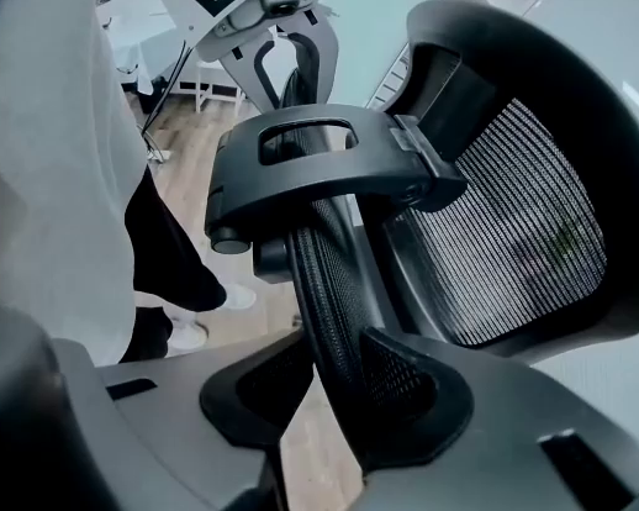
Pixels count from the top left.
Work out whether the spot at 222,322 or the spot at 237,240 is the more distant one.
The spot at 222,322
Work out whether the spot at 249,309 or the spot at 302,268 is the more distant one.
The spot at 249,309
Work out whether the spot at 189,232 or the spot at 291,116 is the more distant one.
The spot at 189,232
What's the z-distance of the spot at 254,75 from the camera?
11.9 centimetres
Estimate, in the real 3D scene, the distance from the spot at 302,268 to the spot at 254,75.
17.4 centimetres
